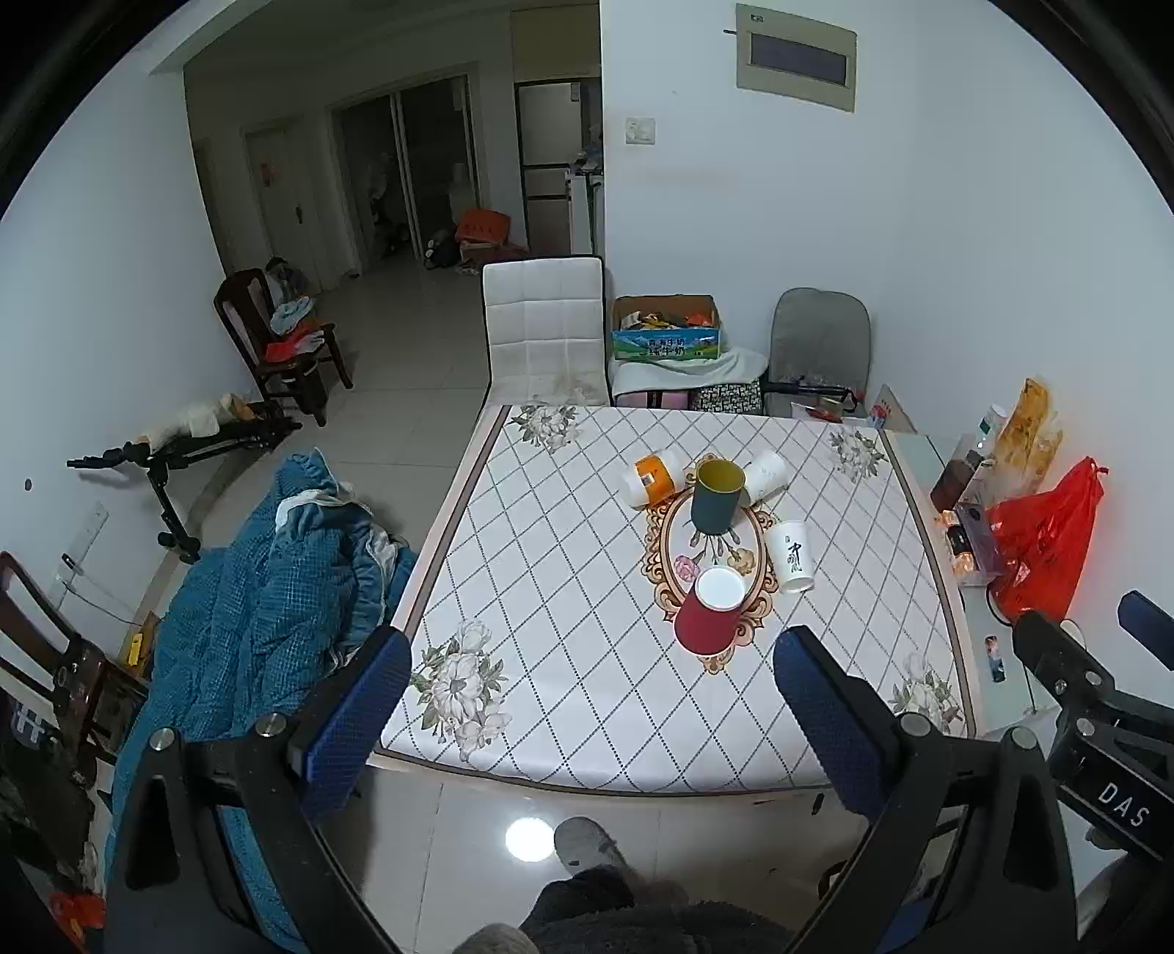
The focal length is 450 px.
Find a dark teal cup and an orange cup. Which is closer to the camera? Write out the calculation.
Dark teal cup: at (717, 496), depth ≈ 65.2 cm
Orange cup: at (650, 479), depth ≈ 72.9 cm
Depths: 65.2 < 72.9
Closer to the camera: dark teal cup
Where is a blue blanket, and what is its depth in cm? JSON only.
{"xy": [272, 580], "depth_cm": 92.2}
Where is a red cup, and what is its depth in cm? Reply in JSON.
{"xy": [709, 613], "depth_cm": 52.3}
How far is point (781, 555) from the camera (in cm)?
63.4
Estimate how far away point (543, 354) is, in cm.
156.9
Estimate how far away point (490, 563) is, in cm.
70.4
